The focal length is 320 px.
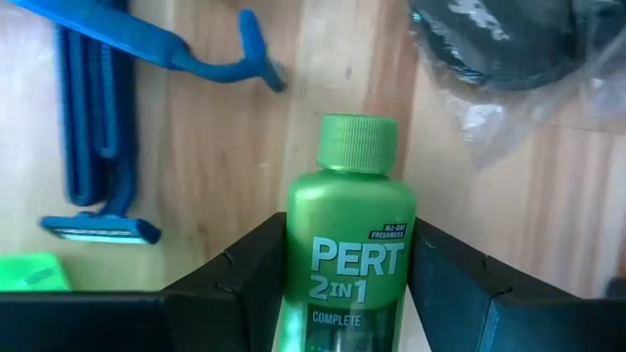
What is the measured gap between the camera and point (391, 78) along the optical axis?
0.12 meters

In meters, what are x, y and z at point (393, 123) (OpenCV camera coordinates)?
(0.022, -0.016, 0.091)

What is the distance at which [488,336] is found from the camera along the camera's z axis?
0.06 meters

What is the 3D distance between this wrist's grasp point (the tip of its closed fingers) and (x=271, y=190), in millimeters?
31

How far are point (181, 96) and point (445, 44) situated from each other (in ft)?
0.31

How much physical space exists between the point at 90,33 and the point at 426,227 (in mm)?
117

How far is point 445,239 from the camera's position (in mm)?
84

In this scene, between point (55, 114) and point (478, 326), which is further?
point (55, 114)

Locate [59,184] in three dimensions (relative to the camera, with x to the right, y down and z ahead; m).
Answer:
(-0.091, 0.002, 0.111)

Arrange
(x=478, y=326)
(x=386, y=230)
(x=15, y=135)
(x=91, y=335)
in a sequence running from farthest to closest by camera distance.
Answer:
(x=15, y=135)
(x=386, y=230)
(x=478, y=326)
(x=91, y=335)

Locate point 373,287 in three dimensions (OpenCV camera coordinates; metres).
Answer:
(0.015, 0.029, 0.085)

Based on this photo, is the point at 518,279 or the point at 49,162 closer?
the point at 518,279

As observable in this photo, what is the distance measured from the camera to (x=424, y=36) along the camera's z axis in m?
0.11

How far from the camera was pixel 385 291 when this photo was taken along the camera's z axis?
0.09m

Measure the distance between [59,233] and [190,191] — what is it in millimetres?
44

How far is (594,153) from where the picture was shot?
0.391 feet

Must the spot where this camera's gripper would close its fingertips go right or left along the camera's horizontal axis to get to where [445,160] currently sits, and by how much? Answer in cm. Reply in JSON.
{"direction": "right", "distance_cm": 3.8}

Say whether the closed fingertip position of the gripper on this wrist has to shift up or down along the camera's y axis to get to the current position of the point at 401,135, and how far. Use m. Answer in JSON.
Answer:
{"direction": "up", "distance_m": 0.035}

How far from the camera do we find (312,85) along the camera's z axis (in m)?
0.11

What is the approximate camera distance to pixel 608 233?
0.12 m

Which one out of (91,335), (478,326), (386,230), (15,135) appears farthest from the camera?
(15,135)

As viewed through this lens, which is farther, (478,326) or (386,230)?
(386,230)

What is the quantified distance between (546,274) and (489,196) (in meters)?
0.04

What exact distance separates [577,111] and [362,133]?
0.09 metres

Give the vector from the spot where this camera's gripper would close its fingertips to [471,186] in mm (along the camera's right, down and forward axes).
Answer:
(48, -16, 8)

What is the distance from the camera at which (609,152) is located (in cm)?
11.9

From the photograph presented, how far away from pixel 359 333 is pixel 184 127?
0.09 meters
